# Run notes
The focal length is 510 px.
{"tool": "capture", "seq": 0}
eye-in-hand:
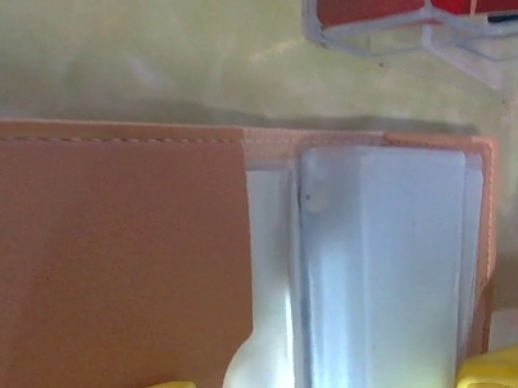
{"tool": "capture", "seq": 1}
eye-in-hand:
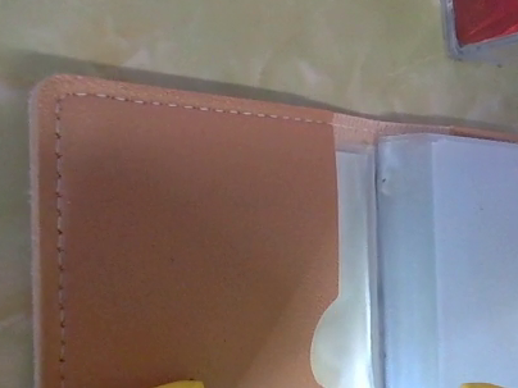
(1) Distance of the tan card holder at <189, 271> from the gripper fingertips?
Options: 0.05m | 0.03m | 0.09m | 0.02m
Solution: 0.03m
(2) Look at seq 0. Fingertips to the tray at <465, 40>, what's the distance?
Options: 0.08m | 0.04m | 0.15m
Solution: 0.08m
